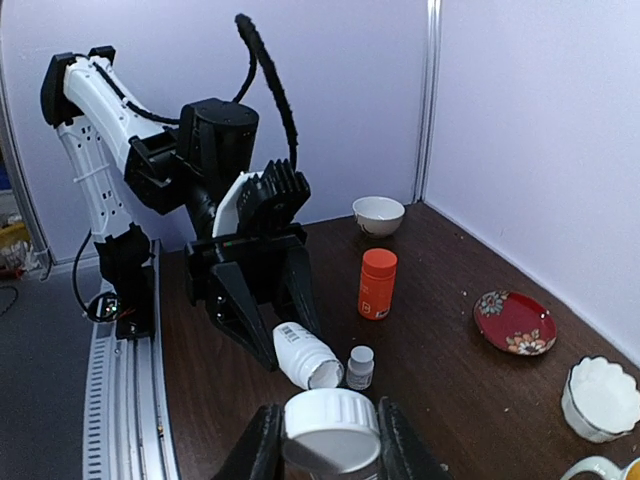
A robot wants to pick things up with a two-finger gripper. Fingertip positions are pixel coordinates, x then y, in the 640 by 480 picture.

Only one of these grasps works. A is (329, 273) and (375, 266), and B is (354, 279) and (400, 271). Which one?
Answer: B

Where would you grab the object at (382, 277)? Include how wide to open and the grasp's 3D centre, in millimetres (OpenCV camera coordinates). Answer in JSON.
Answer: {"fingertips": [[355, 271], [401, 277]], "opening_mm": 71, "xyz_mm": [82, 58, 516]}

